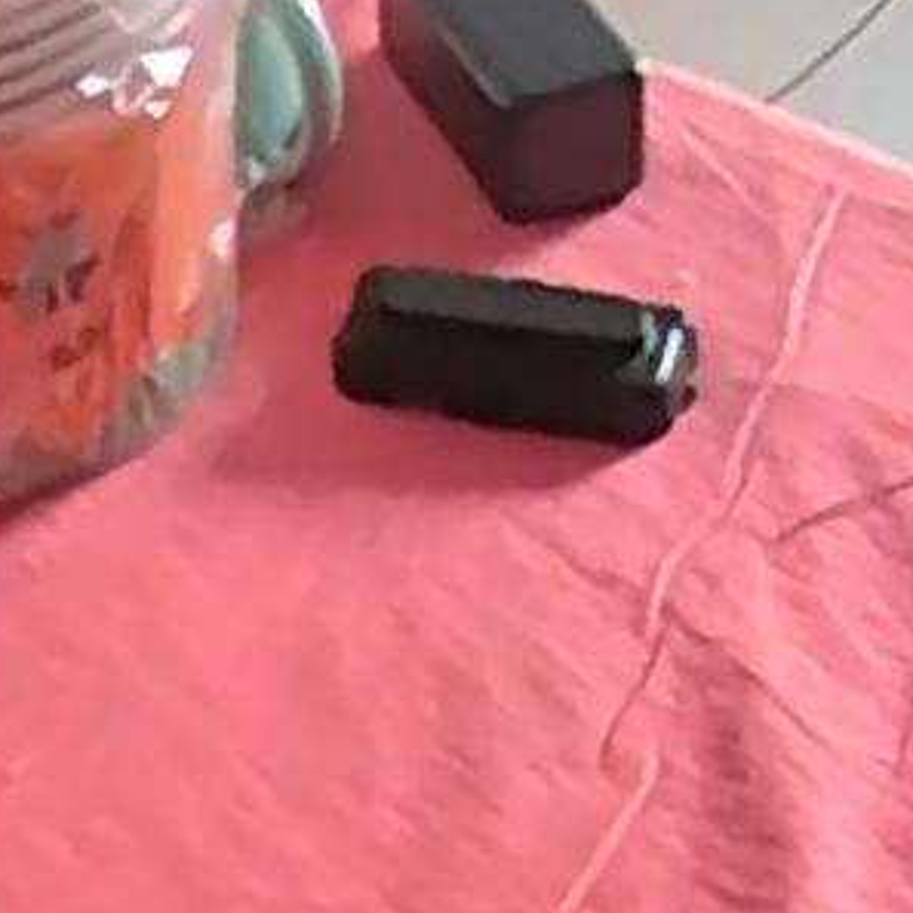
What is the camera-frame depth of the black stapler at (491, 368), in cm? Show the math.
Edge pixels: (341, 325), (694, 384)
Real size parallel to the image plane ≈ 10.9 cm
Size in the image = √((694 − 341)² + (384 − 325)²) = 358 px
Focal length ≈ 2290 px
Depth = focal length × real size ÷ size in the image = 2290 × 10.9 ÷ 358 = 69.7 cm
